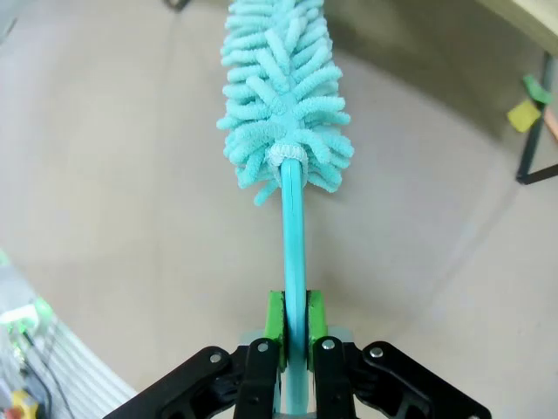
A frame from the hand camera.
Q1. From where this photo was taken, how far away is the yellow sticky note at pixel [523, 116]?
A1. Approximately 229 mm

